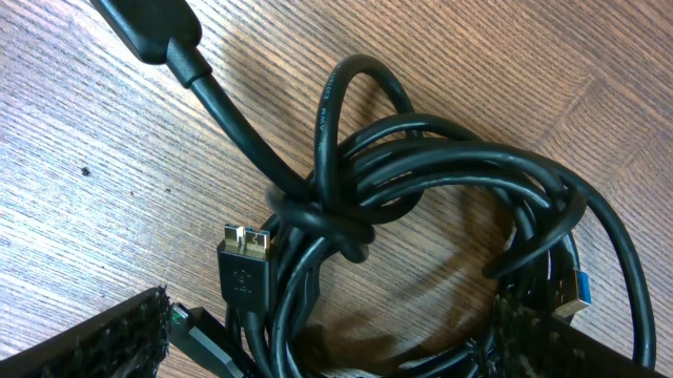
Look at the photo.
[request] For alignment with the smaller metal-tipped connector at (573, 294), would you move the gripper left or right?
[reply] right
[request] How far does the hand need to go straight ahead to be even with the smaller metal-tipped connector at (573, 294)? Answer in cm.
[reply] 1.3 cm
